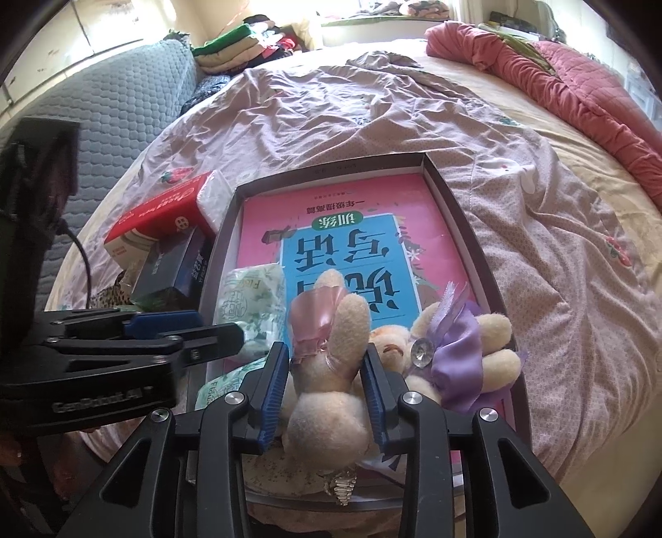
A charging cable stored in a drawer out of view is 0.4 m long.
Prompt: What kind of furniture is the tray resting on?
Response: A bed with rumpled sheets

Prompt: Guess how far the purple-bow plush at 459,356 is from the lens.
Response: ~0.10 metres

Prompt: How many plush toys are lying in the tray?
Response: There are two plush toys in the tray.

Prompt: What depth would a depth sensor at the camera report for the pink-bow plush rabbit at 331,368?
Response: ~0.10 metres

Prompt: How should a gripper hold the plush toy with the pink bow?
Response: Gently, around its soft body

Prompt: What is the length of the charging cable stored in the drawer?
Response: 0.4 m

